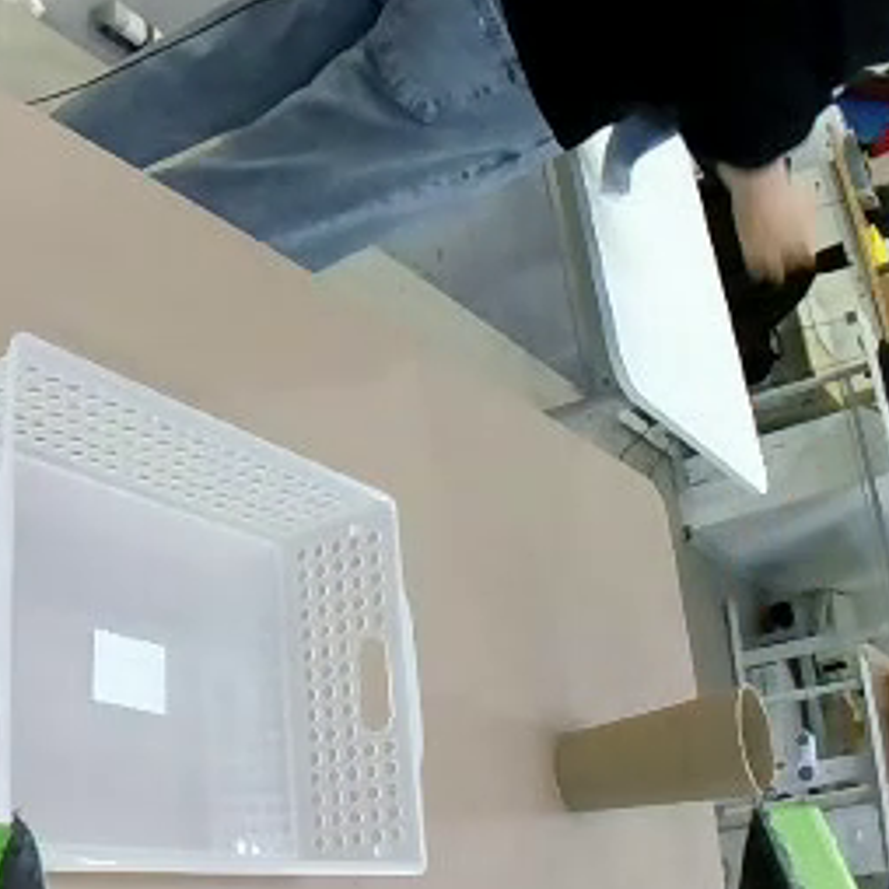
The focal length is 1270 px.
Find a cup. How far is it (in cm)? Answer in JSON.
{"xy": [663, 743], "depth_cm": 91.9}
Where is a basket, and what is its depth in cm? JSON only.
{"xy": [169, 659], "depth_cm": 63.0}
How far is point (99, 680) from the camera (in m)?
0.588
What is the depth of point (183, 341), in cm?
70.4
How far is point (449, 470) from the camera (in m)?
0.934
